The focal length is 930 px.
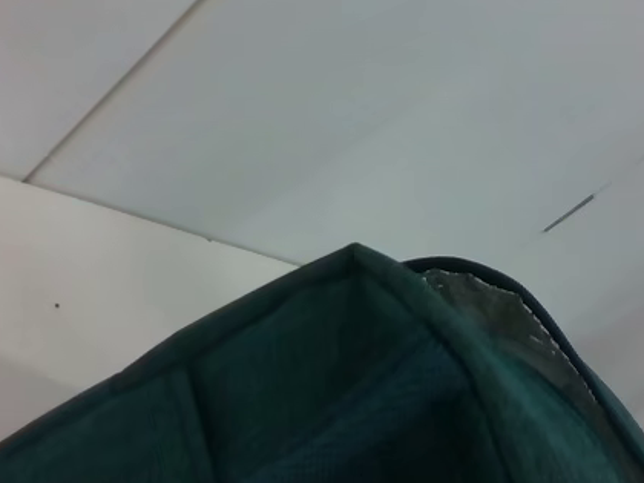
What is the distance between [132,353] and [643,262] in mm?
528

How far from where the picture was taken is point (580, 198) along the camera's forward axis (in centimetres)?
65.4

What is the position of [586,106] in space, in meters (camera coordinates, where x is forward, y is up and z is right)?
(0.555, 0.080, 0.157)

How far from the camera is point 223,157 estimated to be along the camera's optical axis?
466 mm

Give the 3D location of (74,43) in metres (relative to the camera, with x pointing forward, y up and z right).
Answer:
(0.373, 0.078, -0.098)

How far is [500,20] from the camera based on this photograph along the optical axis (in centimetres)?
45.9

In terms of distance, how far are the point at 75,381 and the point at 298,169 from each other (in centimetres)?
17.5

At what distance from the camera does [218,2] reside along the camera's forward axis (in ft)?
1.257

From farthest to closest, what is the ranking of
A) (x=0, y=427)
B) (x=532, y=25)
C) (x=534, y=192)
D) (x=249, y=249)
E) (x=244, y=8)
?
(x=534, y=192) → (x=249, y=249) → (x=532, y=25) → (x=244, y=8) → (x=0, y=427)

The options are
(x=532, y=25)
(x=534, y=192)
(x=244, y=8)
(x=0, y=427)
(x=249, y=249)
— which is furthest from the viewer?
(x=534, y=192)

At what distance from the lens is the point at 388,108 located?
48.3 cm

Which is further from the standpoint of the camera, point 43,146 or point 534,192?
point 534,192

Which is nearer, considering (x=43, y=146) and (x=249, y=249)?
(x=43, y=146)

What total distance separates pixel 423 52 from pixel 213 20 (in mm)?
116

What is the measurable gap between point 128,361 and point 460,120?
0.227 meters

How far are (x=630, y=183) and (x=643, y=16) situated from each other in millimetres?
188

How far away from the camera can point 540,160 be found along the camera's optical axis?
58.8 cm

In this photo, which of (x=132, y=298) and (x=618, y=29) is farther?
(x=618, y=29)

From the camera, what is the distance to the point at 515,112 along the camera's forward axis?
53.1 centimetres

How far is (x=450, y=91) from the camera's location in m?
0.491

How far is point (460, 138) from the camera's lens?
53.3 cm

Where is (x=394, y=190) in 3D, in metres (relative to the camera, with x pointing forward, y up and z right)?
(0.553, 0.030, 0.043)

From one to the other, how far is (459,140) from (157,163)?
0.587ft
